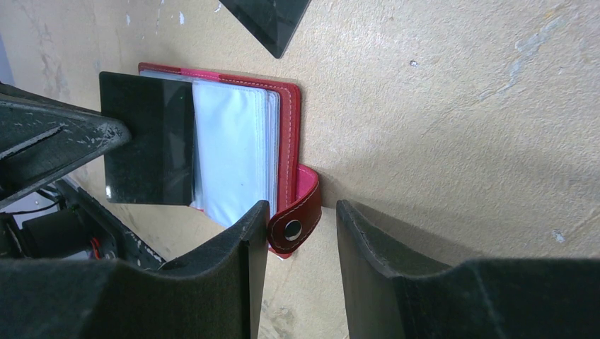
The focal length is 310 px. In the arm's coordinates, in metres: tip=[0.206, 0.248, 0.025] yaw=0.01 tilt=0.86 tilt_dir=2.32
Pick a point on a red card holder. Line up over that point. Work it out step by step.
Red card holder: pixel (290, 215)
Where the gripper would land: (302, 205)
Gap right in the image: about 0.004 m
Gap up in the image: about 0.002 m
Image right, in the arm's axes = (cos(yaw), sin(yaw)) = (cos(0.01), sin(0.01)) = (1.000, 0.010)
Image up, in the arm's axes = (-sin(yaw), cos(yaw)) = (-0.010, 1.000)
Move = gap right * image right + gap up * image up = 0.004 * (1.000, 0.010) + 0.002 * (-0.010, 1.000) = (0.004, 0.002) m
Target = tip + move = (0.206, 0.248) + (0.004, 0.002) = (0.210, 0.250) m
Distance to move = sqrt(0.004^2 + 0.002^2) = 0.004 m
Lined up before moving (within 0.02 m)? 0.004 < 0.02, so yes
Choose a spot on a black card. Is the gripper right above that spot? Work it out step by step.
Black card: pixel (148, 172)
Where the gripper would land: (302, 205)
Gap right in the image: about -0.114 m
Gap up in the image: about 0.001 m
Image right, in the arm's axes = (cos(yaw), sin(yaw)) = (cos(0.01), sin(0.01)) = (1.000, 0.010)
Image up, in the arm's axes = (-sin(yaw), cos(yaw)) = (-0.010, 1.000)
Move = gap right * image right + gap up * image up = -0.114 * (1.000, 0.010) + 0.001 * (-0.010, 1.000) = (-0.114, 0.000) m
Target = tip + move = (0.206, 0.248) + (-0.114, 0.000) = (0.092, 0.248) m
Distance to move = sqrt((-0.114)^2 + 0.000^2) = 0.114 m
Lined up (within 0.02 m)? 0.114 >= 0.02, so no
